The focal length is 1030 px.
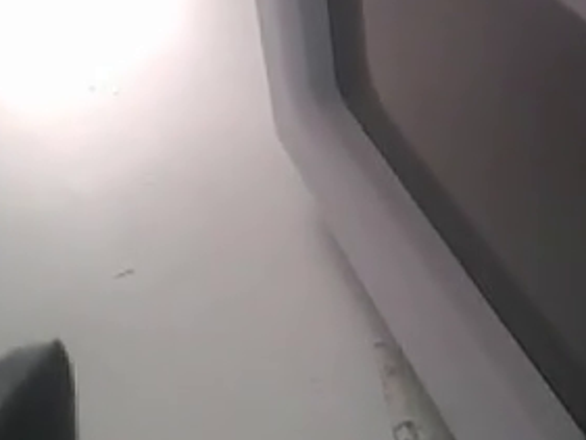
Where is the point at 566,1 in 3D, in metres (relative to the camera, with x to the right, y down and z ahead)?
(0.045, -0.036, 0.166)

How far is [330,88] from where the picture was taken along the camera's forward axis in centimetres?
37.5

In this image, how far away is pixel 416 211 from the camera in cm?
32.4

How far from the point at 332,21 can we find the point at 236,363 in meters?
0.128

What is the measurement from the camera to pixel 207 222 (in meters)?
0.435

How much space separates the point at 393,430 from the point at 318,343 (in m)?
0.046

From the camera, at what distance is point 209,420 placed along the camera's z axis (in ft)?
1.192

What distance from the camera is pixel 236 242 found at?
424mm

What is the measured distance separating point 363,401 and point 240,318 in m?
0.061

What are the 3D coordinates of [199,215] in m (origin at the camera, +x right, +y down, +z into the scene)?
(-0.040, -0.002, 0.439)

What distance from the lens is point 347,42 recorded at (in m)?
0.347

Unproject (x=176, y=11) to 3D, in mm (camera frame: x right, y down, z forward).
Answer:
(-63, -113, 555)

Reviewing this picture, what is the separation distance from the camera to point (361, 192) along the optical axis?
13.71 inches

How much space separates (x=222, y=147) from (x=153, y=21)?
0.115m

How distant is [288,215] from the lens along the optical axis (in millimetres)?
430

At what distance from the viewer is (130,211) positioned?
446mm

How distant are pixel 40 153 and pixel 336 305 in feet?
0.568

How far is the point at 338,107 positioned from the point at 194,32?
0.189 m
